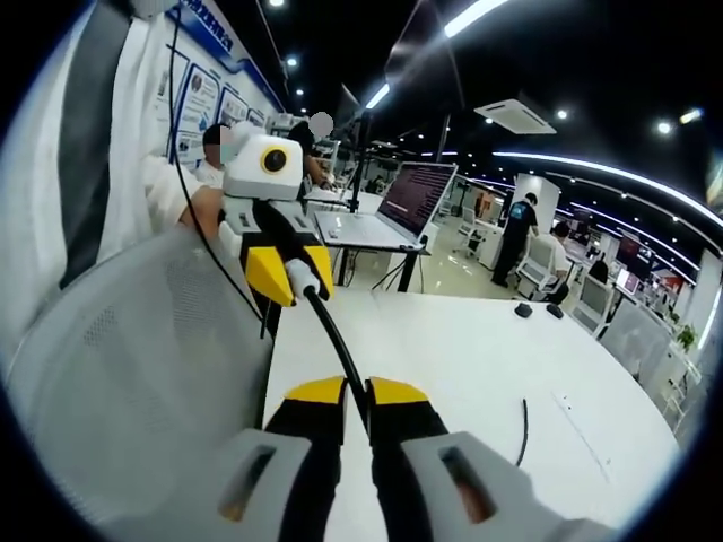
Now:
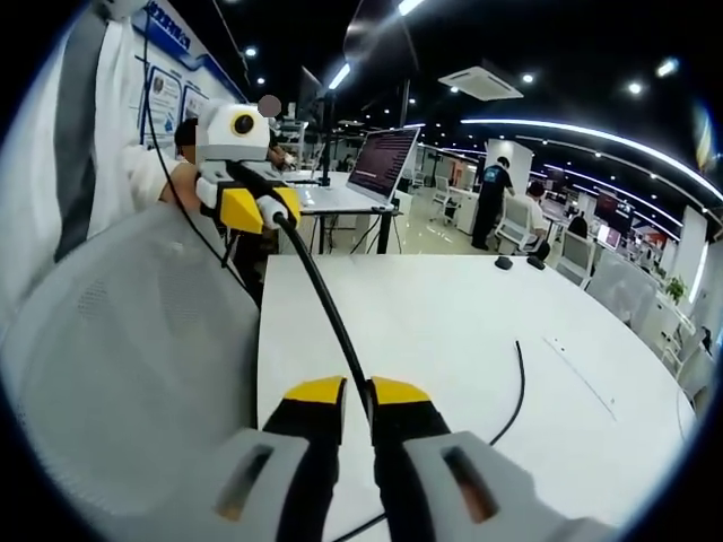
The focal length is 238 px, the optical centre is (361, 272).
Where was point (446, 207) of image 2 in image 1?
[470, 239]
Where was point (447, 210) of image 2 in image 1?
[471, 242]
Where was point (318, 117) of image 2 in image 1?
[352, 138]
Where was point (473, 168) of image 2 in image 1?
[501, 201]
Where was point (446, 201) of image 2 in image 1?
[471, 233]
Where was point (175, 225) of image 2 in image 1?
[195, 249]
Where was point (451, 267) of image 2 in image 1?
[471, 311]
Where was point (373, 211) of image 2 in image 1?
[400, 249]
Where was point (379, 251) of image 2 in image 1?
[400, 288]
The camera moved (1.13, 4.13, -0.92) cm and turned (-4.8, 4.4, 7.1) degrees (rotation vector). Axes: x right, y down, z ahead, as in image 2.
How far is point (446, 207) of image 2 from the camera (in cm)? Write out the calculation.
Match in image 1: (470, 239)
Lens distortion: too large to triangulate
Depth by eye ≈ 443.7 cm
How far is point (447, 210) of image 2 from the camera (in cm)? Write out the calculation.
Match in image 1: (471, 242)
Lens distortion: too large to triangulate
Depth by eye ≈ 454.1 cm
